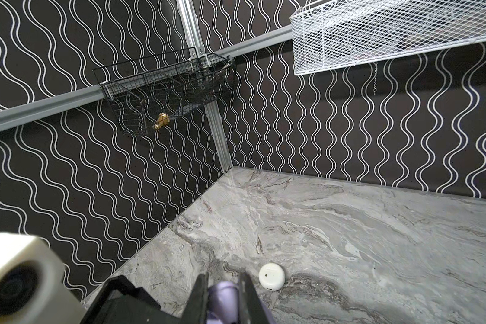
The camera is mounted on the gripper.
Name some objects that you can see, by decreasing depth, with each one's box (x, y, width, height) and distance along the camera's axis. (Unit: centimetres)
black wire basket: [94, 48, 142, 88], 59.4 cm
small gold object: [153, 112, 17, 18], 49.0 cm

